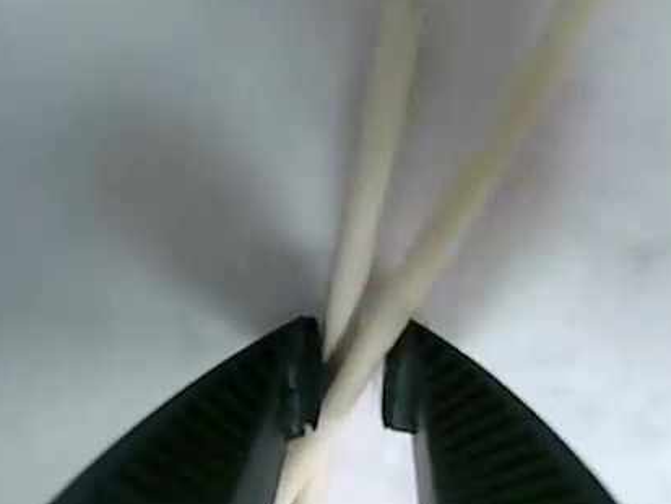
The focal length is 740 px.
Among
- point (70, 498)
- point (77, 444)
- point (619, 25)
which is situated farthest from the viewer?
point (77, 444)

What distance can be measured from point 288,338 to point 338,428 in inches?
0.97

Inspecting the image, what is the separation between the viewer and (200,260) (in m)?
0.127

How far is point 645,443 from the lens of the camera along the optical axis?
0.142 m

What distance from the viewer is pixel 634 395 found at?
138mm

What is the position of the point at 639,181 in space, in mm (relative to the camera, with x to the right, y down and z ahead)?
(50, -12, 121)

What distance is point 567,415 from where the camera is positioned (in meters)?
0.139

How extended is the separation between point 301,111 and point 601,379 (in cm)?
7.4

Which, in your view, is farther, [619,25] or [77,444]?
[77,444]

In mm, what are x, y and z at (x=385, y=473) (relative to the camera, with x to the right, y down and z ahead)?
(10, 43, 144)

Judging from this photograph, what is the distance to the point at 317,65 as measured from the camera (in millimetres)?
114

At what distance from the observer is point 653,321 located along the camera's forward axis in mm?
131

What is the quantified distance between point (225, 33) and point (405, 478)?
89 millimetres

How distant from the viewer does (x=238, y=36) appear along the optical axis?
0.112m

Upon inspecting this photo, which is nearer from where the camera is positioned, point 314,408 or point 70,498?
point 70,498

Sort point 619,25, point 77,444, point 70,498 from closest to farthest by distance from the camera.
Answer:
point 70,498, point 619,25, point 77,444

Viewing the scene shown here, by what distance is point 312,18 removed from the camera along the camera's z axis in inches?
4.39

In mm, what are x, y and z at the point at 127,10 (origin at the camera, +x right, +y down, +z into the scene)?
(-31, -36, 109)

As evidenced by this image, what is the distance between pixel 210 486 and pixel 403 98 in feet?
0.208

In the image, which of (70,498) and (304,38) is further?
(304,38)

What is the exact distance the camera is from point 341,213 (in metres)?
0.124

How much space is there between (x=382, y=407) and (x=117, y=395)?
0.159ft

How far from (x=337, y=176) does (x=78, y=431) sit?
69 millimetres
